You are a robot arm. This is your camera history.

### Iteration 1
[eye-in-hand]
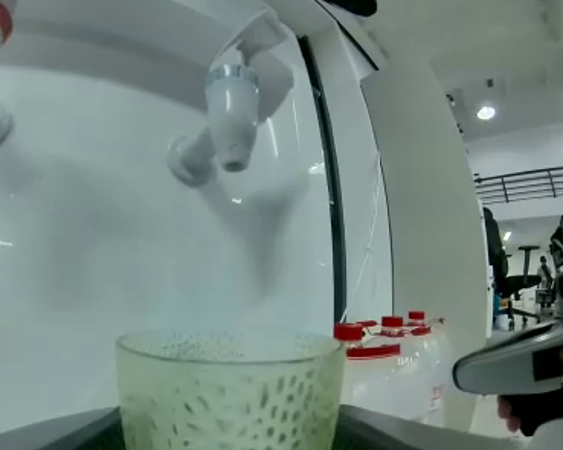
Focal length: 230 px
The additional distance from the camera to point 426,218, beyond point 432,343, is 329 millimetres.

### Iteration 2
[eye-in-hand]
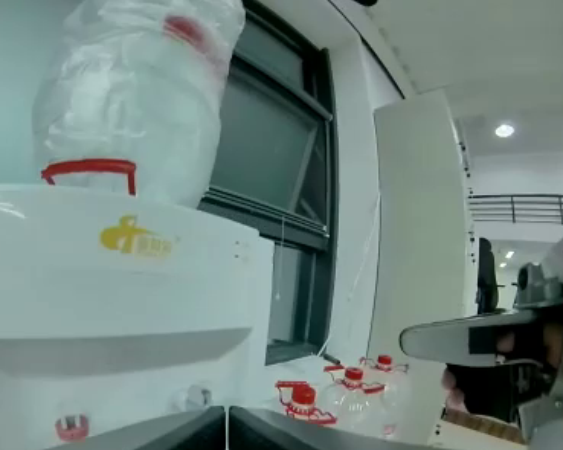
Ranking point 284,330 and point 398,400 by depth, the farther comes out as point 284,330.
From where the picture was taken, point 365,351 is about 1103 millimetres away.
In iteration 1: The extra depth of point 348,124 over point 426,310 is 495 millimetres.
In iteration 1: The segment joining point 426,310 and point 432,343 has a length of 246 millimetres.
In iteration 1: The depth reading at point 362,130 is 1376 millimetres.
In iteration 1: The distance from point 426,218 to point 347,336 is 863 millimetres.
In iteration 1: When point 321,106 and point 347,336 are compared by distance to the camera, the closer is point 347,336.
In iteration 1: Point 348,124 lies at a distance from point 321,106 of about 274 millimetres.
